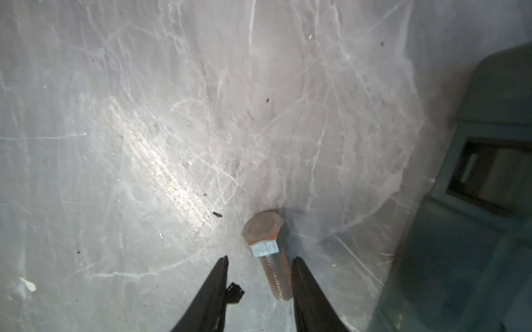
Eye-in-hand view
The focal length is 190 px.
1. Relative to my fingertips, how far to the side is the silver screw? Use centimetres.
right: 0.4 cm
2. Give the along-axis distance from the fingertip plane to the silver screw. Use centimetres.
0.9 cm
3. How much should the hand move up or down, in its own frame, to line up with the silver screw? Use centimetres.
up: 1.2 cm
